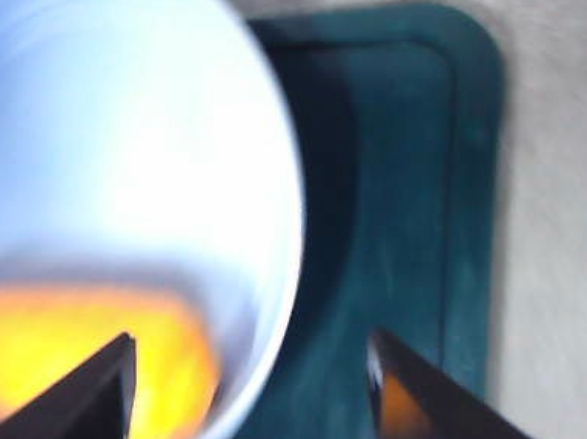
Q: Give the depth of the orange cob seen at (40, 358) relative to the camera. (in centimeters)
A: About 22.2cm.
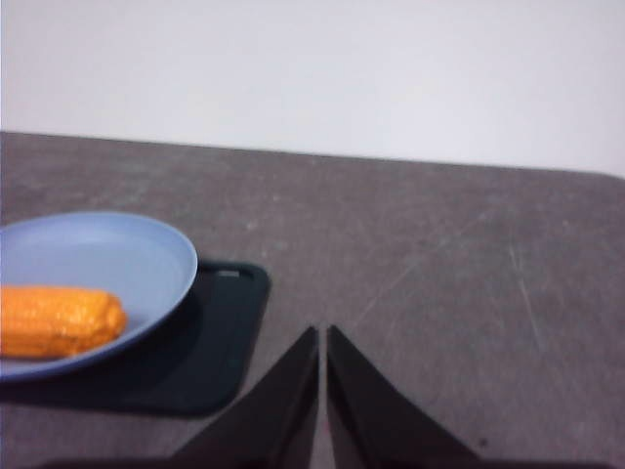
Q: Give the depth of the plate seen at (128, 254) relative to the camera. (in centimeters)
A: About 40.0cm.
